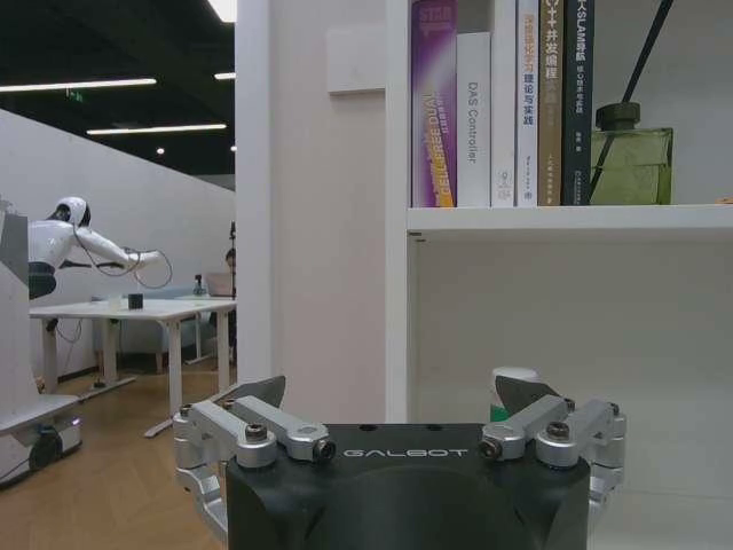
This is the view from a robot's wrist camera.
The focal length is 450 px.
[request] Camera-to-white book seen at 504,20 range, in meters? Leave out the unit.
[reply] 0.404
